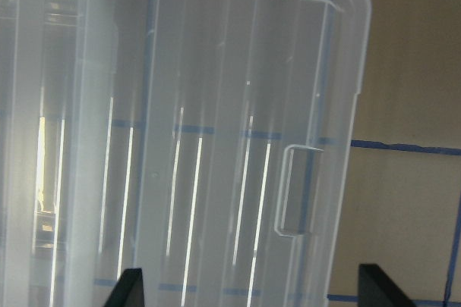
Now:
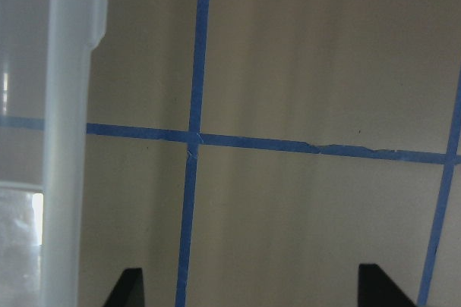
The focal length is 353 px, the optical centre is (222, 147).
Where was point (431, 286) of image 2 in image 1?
[460, 236]
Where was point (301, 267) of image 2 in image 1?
[377, 224]
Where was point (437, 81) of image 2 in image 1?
[460, 104]
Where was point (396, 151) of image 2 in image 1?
[436, 147]
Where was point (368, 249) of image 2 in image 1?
[420, 211]
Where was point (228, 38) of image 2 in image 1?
[335, 78]
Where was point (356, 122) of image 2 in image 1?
[412, 129]
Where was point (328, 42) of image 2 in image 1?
[395, 81]
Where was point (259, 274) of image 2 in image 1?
[350, 229]
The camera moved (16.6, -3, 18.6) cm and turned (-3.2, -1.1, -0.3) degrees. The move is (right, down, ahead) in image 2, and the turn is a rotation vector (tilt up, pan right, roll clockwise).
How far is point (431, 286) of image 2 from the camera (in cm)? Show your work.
In image 1: (460, 236)
Lens distortion: small
Corrected for the turn = (460, 236) rotated by (3.2, 1.1, 0.3) degrees = (466, 218)
Disparity in y = 218 - 286 = -68 px
Pixels from centre = 218 - 147 = 71 px
Depth = (focal length × move down - pixels from centre × move ahead) / disparity = (353 × (-3) - 71 × 18.6) / (-68) = (-1059 - 1320.6) / (-68) = -2379.6 / (-68) = 35.0 cm
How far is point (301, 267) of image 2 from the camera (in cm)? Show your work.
In image 1: (377, 224)
Lens distortion: small
Corrected for the turn = (377, 224) rotated by (3.2, 1.1, 0.3) degrees = (383, 205)
Disparity in x = 383 - 301 = 82 px
Pixels from centre = 383 - 222 = 161 px
Depth = (focal length × move right - pixels from centre × move ahead) / disparity = (353 × 16.6 - 161 × 18.6) / 82 = (5859.8 - 2994.6) / 82 = 2865.2 / 82 = 34.9 cm
